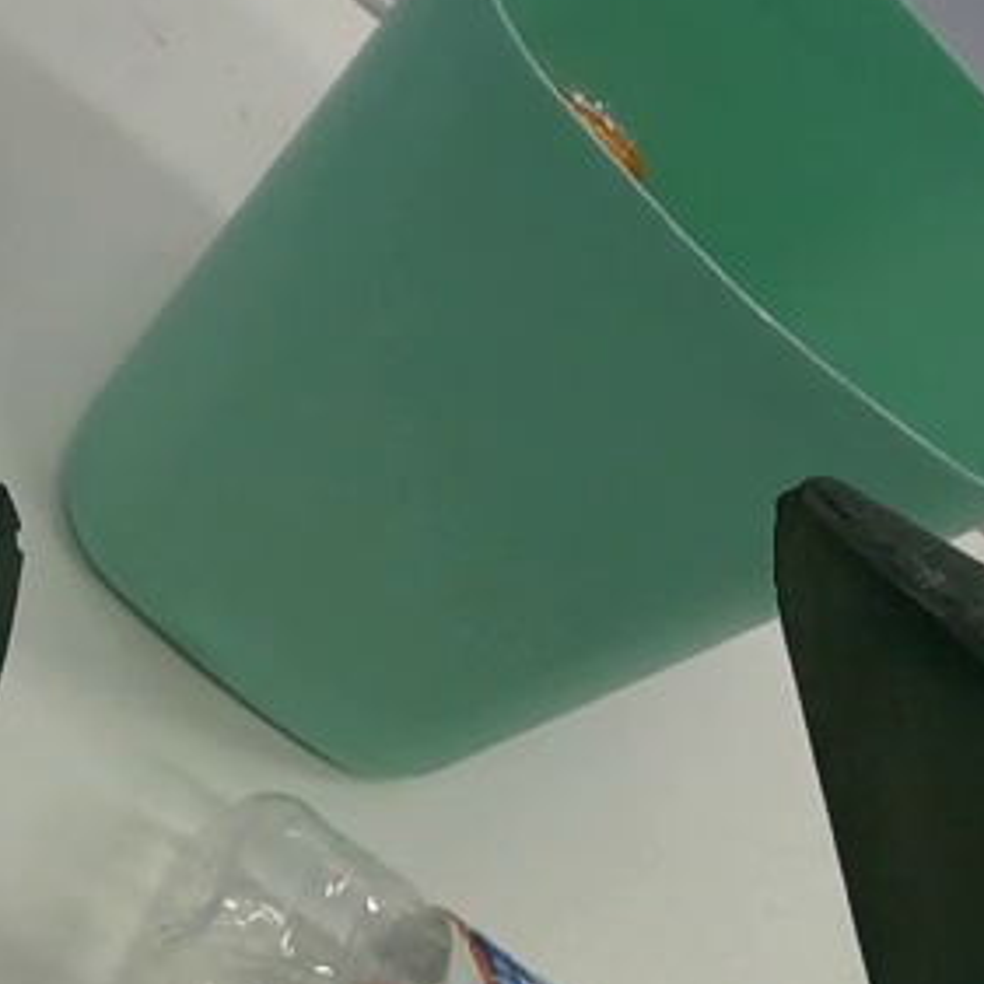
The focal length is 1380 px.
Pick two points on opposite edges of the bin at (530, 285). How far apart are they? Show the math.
True span ≈ 31.8 cm
Opposite edges: (315, 755), (910, 11)
Apparent span = sqrt((910 - 315)^2 + (755 - 11)^2) = 953 px
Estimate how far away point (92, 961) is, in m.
0.388
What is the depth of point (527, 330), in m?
0.313
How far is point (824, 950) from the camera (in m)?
0.566
